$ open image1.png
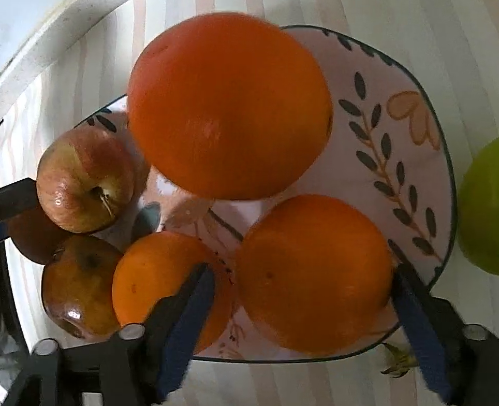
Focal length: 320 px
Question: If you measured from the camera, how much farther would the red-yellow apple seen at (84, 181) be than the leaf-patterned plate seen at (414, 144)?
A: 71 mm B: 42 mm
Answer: B

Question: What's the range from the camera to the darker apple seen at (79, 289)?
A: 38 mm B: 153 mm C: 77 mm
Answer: B

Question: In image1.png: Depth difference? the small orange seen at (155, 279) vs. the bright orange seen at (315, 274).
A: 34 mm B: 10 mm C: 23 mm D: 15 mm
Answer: A

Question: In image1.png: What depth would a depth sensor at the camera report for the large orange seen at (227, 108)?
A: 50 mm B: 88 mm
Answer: B

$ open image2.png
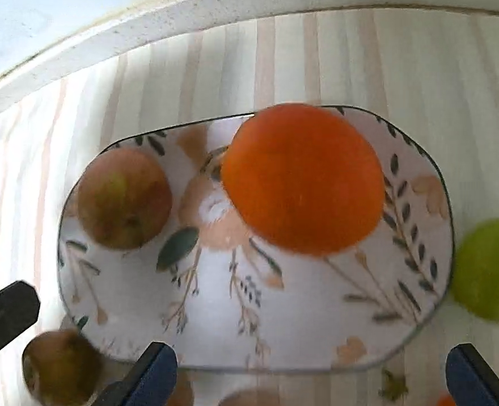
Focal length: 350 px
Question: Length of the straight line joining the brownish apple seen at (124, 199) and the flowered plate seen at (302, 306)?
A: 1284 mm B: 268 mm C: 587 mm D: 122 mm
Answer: D

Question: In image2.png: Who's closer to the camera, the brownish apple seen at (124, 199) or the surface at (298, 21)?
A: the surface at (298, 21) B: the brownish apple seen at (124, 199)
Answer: B

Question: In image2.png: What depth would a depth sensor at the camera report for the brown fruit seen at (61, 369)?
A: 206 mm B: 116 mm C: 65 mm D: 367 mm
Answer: A

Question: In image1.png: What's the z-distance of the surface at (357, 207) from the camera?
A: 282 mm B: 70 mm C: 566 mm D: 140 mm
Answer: D

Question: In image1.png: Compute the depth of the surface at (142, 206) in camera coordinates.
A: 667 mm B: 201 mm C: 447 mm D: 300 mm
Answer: B

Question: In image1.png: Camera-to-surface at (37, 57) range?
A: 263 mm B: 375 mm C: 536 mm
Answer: A

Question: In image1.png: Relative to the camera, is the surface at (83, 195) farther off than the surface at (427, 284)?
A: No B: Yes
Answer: B

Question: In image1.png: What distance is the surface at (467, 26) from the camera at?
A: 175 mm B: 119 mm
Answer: B

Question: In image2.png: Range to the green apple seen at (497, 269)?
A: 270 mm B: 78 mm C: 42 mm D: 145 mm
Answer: D

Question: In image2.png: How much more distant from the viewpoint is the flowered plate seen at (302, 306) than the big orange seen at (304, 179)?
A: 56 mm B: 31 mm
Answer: A

